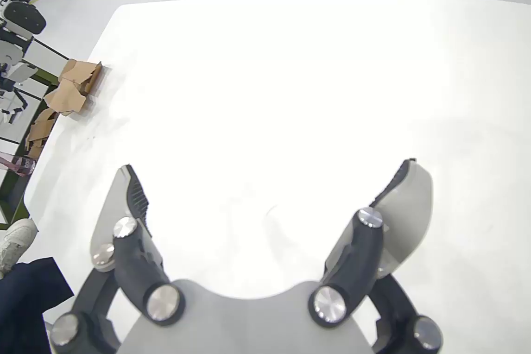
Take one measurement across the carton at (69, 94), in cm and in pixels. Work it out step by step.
Real size ≈ 14.7 cm
Edges: (58, 113), (89, 62)
Size in the image = √((89 - 58)² + (113 - 62)²) = 60 px
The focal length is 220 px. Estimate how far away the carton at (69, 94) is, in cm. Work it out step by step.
Depth = focal length × real size / size in the image = 220 × 14.7 / 60 = 53.9 cm
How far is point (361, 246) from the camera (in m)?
0.067
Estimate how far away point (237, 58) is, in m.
0.343
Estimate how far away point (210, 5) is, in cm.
40.9
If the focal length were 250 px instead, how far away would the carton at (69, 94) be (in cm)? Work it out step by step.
Depth = focal length × real size / size in the image = 250 × 14.7 / 60 = 61.2 cm
